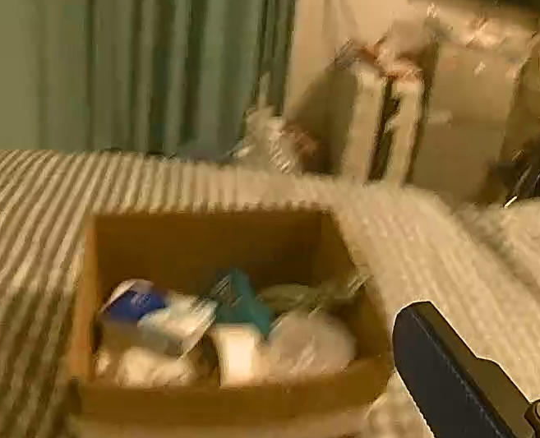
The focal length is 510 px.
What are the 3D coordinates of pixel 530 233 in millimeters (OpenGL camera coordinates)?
(387, -31, -679)

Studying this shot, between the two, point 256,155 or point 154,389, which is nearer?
point 154,389

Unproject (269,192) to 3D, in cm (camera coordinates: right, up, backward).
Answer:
(-0.1, 3.6, -70.1)

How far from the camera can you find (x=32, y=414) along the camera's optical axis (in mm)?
342

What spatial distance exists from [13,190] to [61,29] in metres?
1.379

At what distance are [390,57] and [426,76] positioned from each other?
16.9 cm

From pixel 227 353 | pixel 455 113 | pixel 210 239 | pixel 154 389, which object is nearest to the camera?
pixel 154 389

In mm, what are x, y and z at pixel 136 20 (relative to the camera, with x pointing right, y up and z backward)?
(-592, 893, -2106)

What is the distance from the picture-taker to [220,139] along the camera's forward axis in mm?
2379

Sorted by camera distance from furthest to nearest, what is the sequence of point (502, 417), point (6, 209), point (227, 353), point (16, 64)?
point (16, 64) → point (6, 209) → point (227, 353) → point (502, 417)

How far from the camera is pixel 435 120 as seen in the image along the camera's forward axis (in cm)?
190.9

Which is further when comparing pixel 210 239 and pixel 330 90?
pixel 330 90

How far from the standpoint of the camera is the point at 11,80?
136.0cm

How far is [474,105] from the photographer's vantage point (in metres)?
1.900

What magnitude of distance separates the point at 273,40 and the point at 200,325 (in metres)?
2.036

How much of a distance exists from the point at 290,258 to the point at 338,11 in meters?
1.893

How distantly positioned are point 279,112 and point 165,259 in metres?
1.933

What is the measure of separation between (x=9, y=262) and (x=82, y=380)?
0.892ft

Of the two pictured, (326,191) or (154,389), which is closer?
(154,389)

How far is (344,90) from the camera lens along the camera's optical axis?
2.002 metres

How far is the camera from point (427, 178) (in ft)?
6.598

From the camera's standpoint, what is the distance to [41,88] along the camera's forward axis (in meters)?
1.605

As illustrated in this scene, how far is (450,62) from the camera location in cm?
182.6
